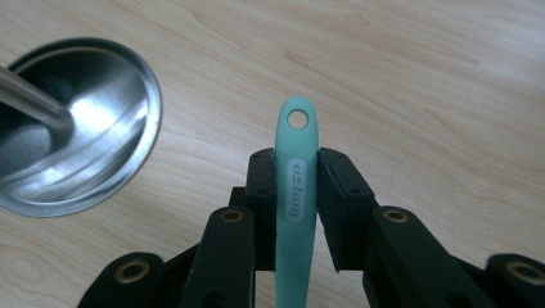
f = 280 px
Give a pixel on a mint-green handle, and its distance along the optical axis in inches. (296, 173), 3.9 in
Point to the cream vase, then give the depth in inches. There isn't a cream vase in this view.
